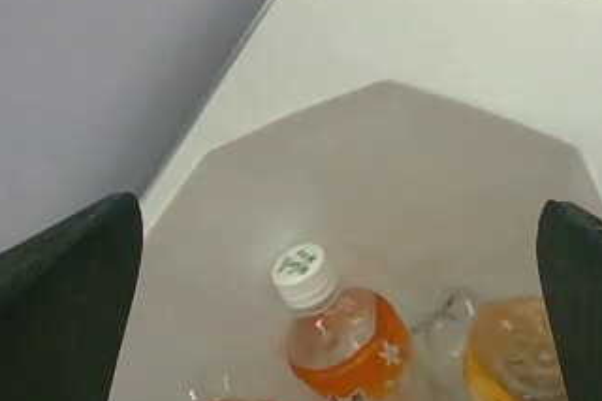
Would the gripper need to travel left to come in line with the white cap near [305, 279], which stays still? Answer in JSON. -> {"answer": true}
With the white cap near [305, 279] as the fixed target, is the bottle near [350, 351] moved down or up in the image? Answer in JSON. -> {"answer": "up"}
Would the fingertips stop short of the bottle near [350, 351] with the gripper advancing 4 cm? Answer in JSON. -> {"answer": true}
